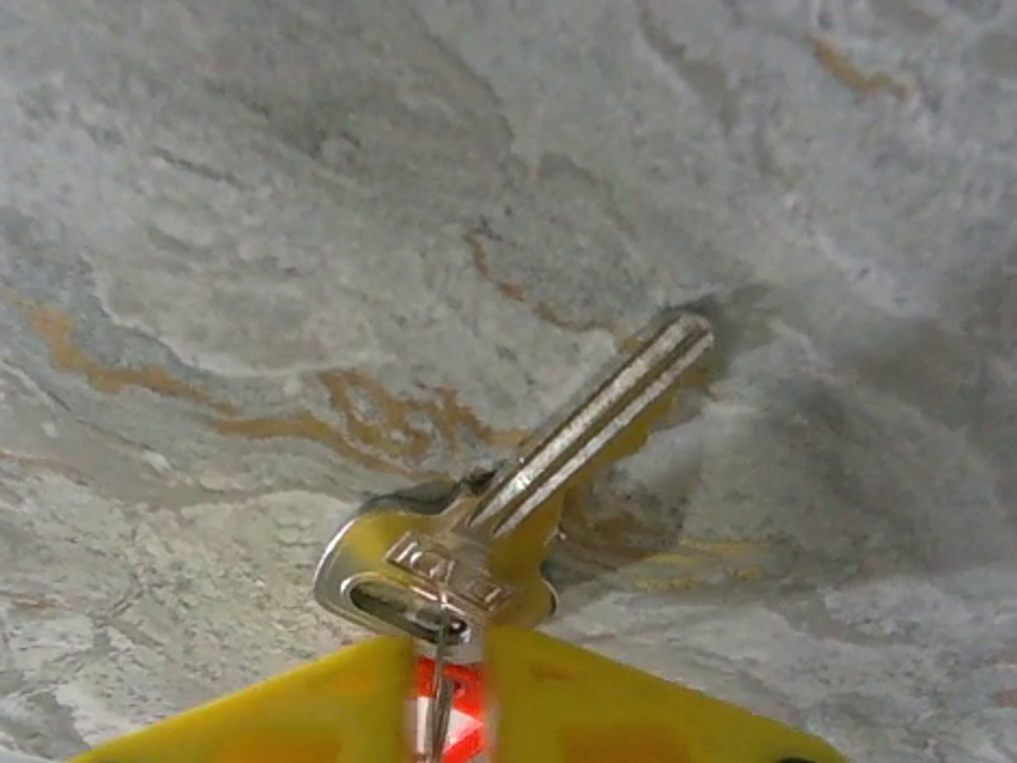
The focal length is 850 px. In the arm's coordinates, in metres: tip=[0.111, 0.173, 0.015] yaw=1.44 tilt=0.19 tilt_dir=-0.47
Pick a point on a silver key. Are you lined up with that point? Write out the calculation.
Silver key: at (559, 470)
Spot straight below the gripper: (453, 640)
Error right in the image ≈ 0.011 m
Error up in the image ≈ 0.025 m
Image right, in the arm's axes = (cos(yaw), sin(yaw)) = (cos(1.44), sin(1.44)) = (0.130, 0.991)
Image up, in the arm's axes = (-sin(yaw), cos(yaw)) = (-0.991, 0.130)
Move = error right × image right + error up × image up = 0.011 × (0.130, 0.991) + 0.025 × (-0.991, 0.130) = (-0.023, 0.014) m
New position = tip + move = (0.111, 0.173) + (-0.023, 0.014) = (0.088, 0.187) m
Distance to move = √((-0.023)² + 0.014²) = 0.027 m
Lined up (within 0.02 m)? 0.027 ≥ 0.02, so no
